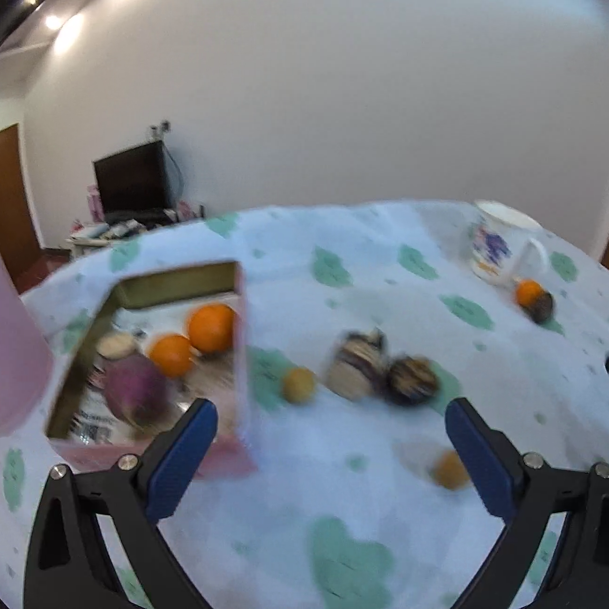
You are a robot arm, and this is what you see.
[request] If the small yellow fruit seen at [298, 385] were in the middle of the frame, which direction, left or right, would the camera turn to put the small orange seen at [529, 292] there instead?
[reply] Right.
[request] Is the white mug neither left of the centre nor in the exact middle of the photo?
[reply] Yes.
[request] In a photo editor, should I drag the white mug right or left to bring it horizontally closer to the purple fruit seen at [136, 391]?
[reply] Left.
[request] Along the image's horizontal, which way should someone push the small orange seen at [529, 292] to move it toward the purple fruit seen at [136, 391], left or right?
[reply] Left.
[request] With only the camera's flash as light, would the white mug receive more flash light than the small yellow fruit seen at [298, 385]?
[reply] No.
